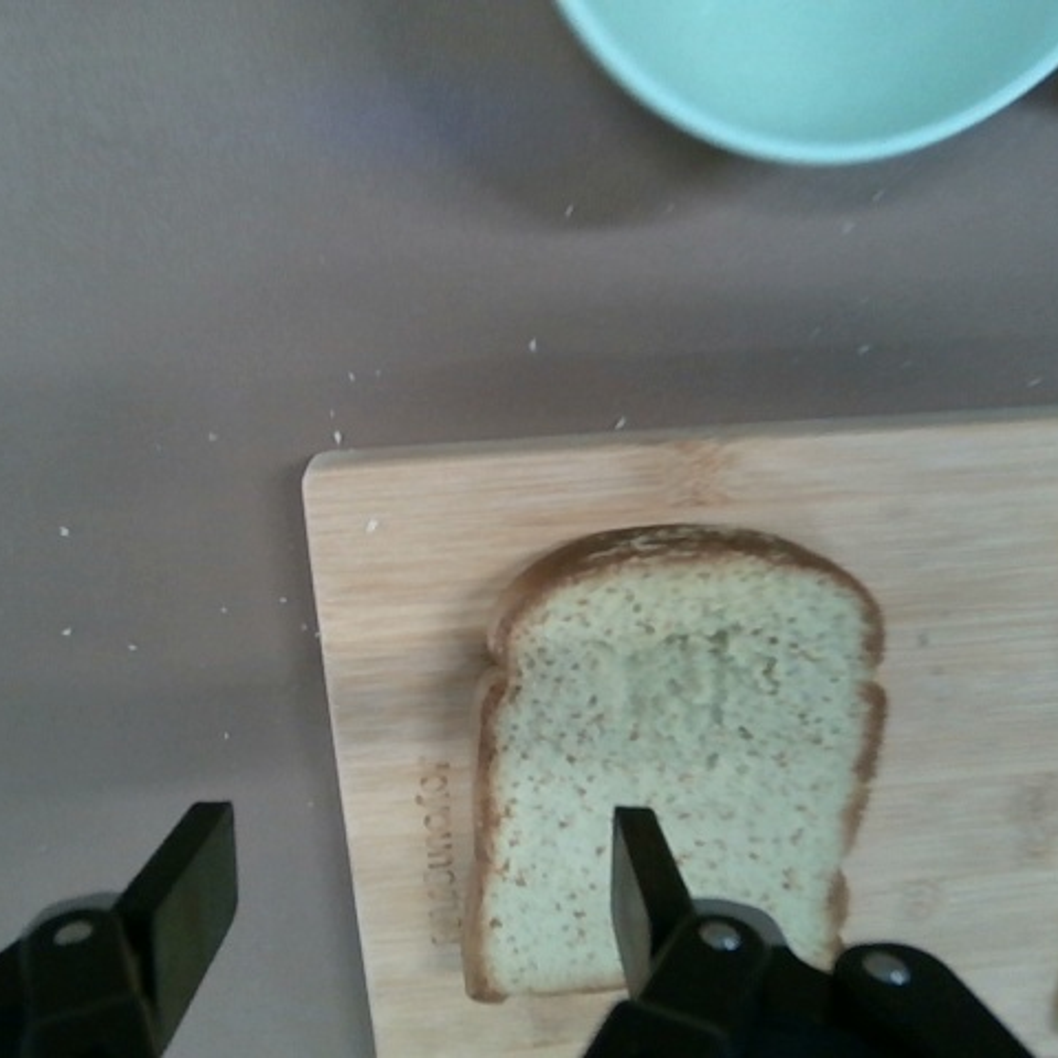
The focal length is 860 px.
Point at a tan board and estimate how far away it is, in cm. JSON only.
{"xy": [977, 860], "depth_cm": 26.7}
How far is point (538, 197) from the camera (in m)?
0.201
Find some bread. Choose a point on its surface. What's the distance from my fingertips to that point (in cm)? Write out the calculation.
Where the fingertips would meet: pixel (429, 843), depth ≈ 16.4 cm
Bread: pixel (684, 673), depth ≈ 21.9 cm
Forward = object depth − fingertip depth = 21.9 − 16.4 = 5.5 cm
Right of the fingertips ≈ 6.2 cm
Down from the fingertips ≈ -2.4 cm
Straight-line distance = √(forward² + right² + down²) = √(5.5² + 6.2² + (-2.4)²) = 8.6 cm
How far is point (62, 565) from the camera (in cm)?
22.4
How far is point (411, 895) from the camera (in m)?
0.255
